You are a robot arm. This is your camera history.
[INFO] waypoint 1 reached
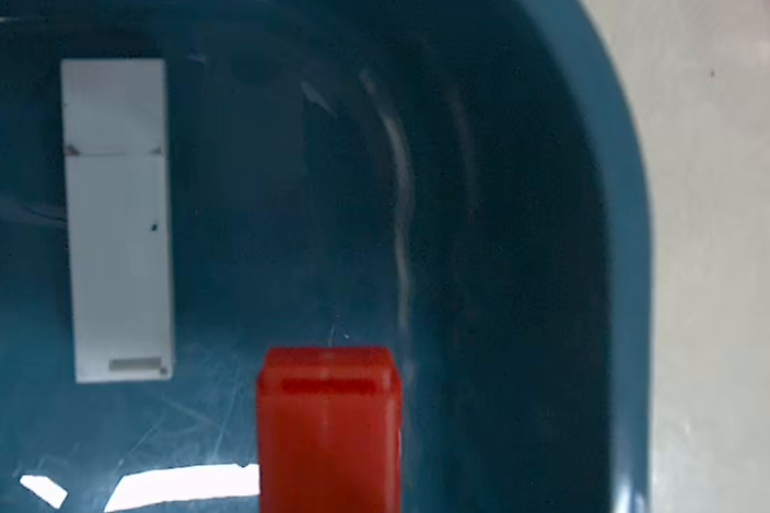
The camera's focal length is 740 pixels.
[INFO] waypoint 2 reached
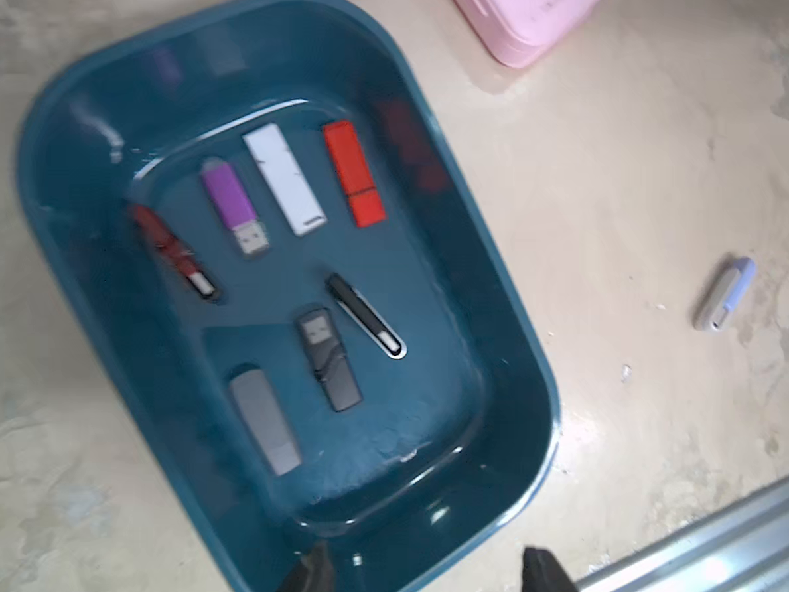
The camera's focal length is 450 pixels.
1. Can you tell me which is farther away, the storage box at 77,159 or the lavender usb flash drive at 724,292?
lavender usb flash drive
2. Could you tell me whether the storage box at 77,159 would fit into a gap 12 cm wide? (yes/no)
no
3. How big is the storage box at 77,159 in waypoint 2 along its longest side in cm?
25
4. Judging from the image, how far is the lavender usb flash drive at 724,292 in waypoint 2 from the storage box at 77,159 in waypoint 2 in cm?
37
